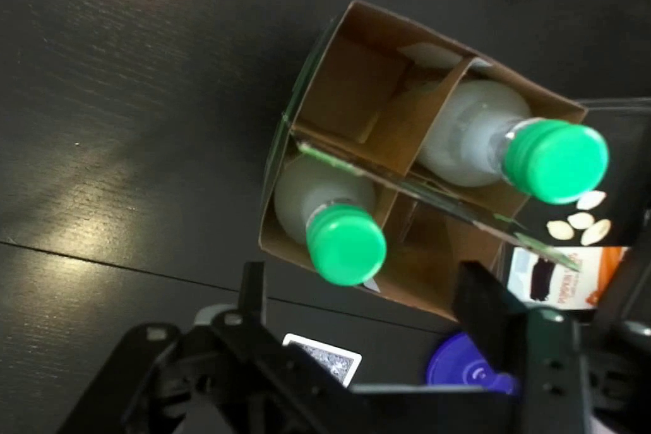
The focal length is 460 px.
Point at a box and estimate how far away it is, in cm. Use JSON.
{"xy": [358, 117], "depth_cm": 29.1}
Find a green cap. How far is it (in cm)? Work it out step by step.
Pixel: (555, 162)
Edges: (546, 202), (566, 122)
Apparent size = √((566 − 546)² + (202 − 122)²) = 82 px
Physical size ≈ 2.8 cm
Depth = focal length × physical size / apparent size = 460 × 2.8 / 82 = 15.7 cm
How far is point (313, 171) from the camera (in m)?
0.207
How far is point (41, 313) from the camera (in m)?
0.347
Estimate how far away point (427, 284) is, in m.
0.240
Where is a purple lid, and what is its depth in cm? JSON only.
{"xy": [456, 367], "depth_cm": 36.5}
